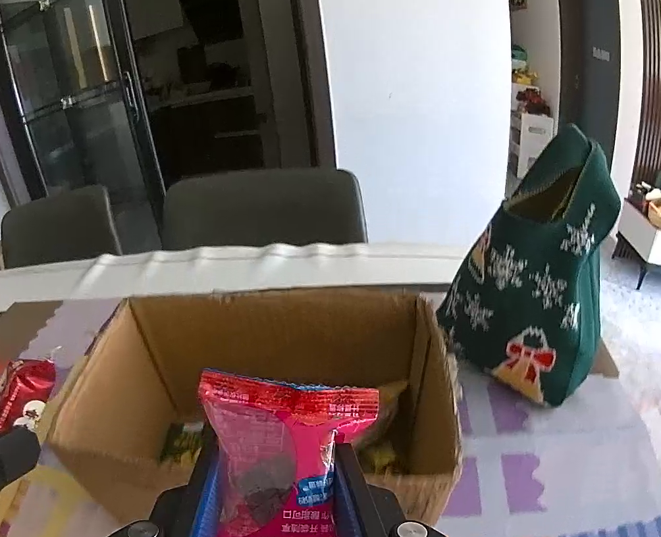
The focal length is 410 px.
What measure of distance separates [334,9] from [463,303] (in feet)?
3.645

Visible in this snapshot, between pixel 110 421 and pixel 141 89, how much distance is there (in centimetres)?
151.9

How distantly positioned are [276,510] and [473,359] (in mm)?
353

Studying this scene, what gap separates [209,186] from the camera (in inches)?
28.01

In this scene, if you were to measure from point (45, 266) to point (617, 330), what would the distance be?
2.160 meters

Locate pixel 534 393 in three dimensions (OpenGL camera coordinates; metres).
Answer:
(0.204, -0.112, -0.349)

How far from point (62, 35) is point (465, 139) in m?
1.631

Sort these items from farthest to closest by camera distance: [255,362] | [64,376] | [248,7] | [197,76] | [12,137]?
1. [197,76]
2. [12,137]
3. [248,7]
4. [64,376]
5. [255,362]

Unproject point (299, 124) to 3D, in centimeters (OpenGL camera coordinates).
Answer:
(-10.5, 55.9, -149.2)

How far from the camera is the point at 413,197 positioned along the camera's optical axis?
55.80 inches

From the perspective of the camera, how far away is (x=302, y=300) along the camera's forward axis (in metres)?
0.288

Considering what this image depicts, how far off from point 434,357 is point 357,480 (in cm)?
16.9

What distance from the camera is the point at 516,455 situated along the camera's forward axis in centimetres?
32.1

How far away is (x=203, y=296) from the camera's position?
29.3 cm

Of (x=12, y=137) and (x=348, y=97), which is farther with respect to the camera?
(x=12, y=137)

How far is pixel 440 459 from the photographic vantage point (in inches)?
7.94

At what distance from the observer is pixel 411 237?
1499 millimetres

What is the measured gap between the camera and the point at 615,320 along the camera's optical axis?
1610mm

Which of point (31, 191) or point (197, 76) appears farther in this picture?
point (197, 76)

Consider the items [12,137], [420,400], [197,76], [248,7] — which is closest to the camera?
[420,400]

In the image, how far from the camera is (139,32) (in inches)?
114.52

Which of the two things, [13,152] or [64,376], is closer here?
[64,376]

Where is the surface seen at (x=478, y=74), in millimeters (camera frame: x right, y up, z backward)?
(493, 652, -1165)
